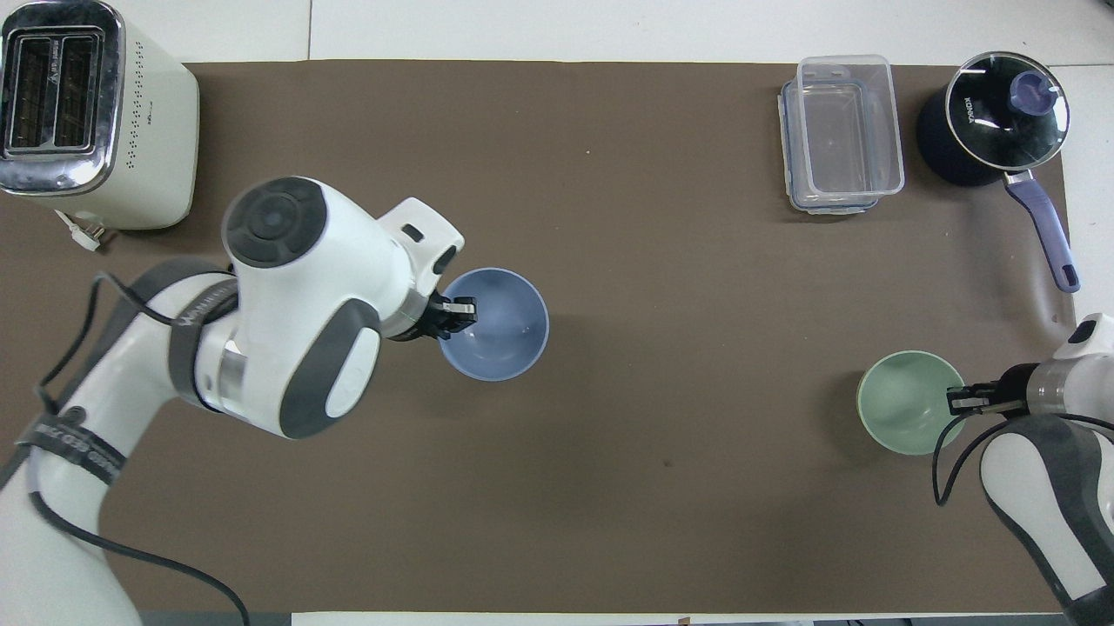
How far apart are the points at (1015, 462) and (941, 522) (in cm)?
40.1
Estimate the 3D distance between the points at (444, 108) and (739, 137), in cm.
44.3
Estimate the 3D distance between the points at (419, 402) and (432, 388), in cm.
2.7
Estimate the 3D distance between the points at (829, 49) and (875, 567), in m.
0.756
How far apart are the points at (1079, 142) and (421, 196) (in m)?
0.979
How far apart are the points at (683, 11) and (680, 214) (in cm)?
31.9
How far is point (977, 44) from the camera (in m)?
0.904
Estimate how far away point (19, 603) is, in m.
0.306
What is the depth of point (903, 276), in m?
0.862
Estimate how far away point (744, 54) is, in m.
0.904
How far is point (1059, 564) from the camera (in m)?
0.446
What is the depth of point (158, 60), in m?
0.790
